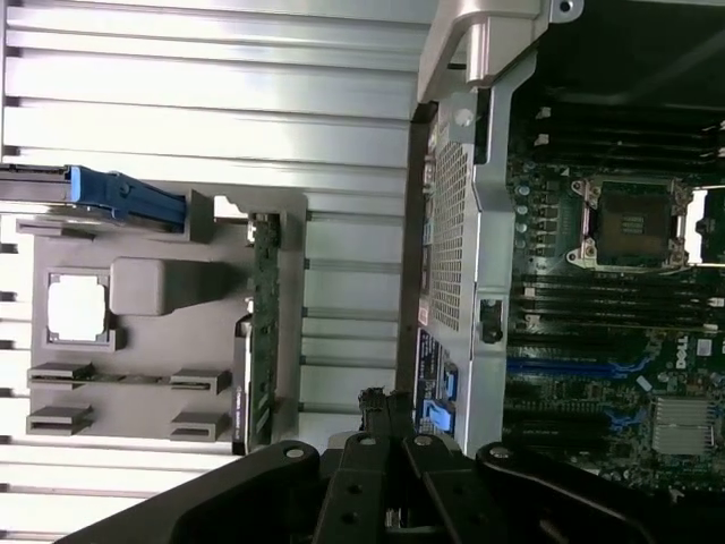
> depth of the spot at pixel (364,120)
0.364 metres
> Estimate the distance between the camera and the spot at pixel (331,418).
0.373 metres
> what is distance between the spot at pixel (93,320) and the spot at pixel (331,418)
0.205 metres
> The spot at pixel (240,416) vs the spot at pixel (361,353): is the first one nearer the camera? Yes or no?
Yes
> Tell me the distance between the camera and the spot at pixel (271,162).
0.366 metres
> Pick the farther one: the spot at pixel (93,320) or the spot at pixel (276,452).
The spot at pixel (93,320)
